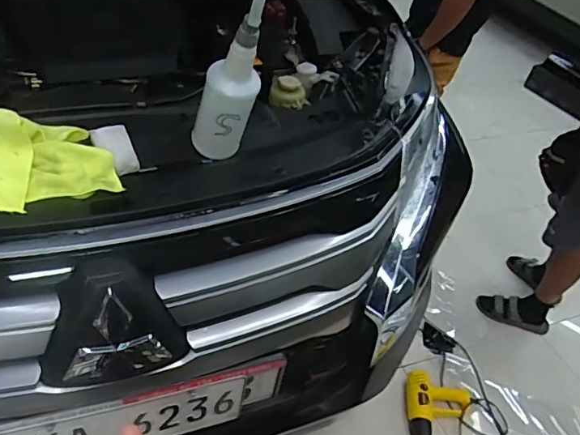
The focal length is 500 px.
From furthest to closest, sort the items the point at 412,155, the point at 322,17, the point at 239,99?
the point at 322,17 > the point at 412,155 > the point at 239,99

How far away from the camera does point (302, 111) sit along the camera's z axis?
989 mm

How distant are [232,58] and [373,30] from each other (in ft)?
1.937

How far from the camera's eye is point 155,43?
1.035 m

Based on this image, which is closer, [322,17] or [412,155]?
[412,155]

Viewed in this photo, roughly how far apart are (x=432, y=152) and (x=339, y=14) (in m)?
0.470

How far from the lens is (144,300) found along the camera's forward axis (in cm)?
68.5

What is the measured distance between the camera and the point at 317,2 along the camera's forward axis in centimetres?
135.0

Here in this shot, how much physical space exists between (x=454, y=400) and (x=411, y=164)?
1080 mm

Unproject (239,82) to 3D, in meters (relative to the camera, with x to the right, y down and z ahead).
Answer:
(-0.077, -0.204, 0.747)

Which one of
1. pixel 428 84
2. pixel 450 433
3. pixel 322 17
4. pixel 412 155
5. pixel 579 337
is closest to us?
pixel 412 155

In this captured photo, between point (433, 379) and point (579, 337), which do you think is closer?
point (433, 379)

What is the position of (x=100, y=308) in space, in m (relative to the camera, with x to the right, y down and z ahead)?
(-0.264, 0.126, 0.669)

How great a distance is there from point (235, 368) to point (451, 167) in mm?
657

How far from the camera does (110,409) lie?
70.1cm

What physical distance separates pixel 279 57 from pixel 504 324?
1.411 meters

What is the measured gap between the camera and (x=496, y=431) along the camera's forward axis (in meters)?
1.687

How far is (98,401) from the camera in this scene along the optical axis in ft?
2.296

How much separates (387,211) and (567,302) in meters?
1.868

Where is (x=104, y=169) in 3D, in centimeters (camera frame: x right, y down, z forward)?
(-28.4, -7.4, 73.4)

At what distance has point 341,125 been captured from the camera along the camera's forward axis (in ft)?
2.963

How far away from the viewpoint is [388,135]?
0.942m

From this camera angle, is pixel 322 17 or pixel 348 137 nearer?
pixel 348 137
